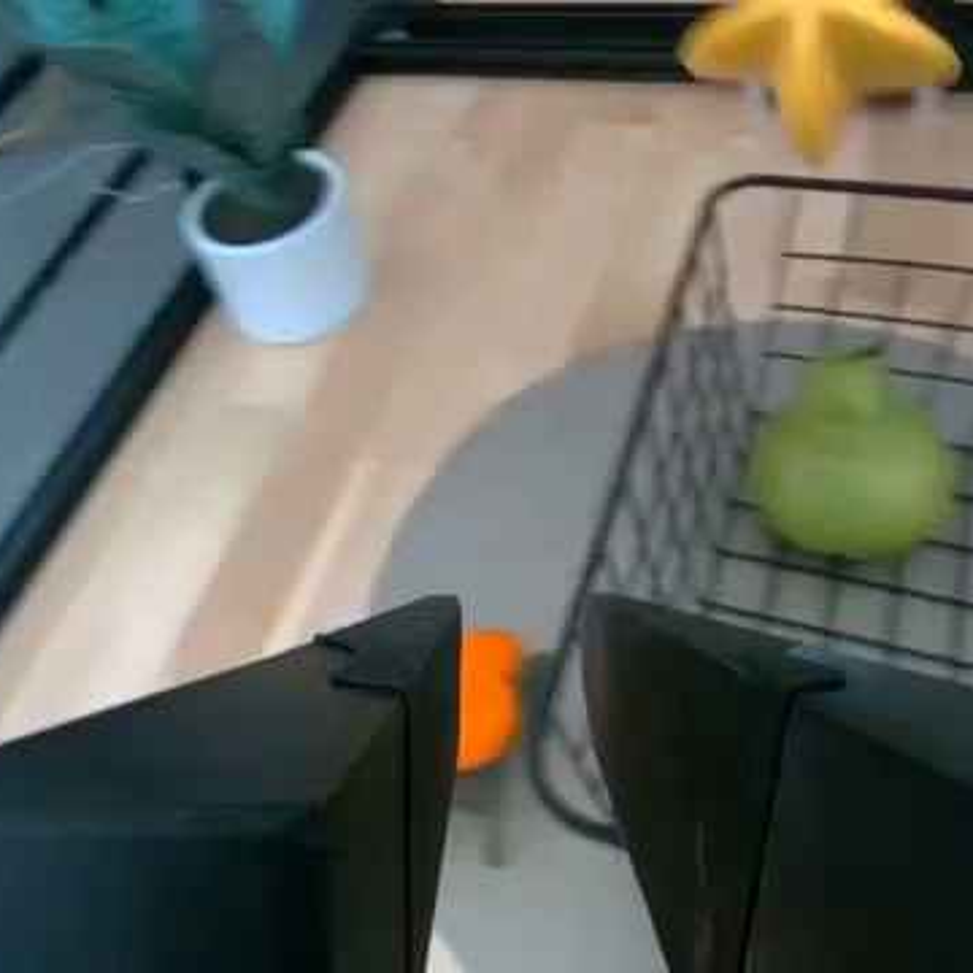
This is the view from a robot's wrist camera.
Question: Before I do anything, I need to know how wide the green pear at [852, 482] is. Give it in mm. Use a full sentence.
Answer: The estimated width of the green pear at [852, 482] is 76 millimetres.

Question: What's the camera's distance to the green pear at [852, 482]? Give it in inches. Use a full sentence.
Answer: The green pear at [852, 482] lies at roughly 13.9 inches from the camera.

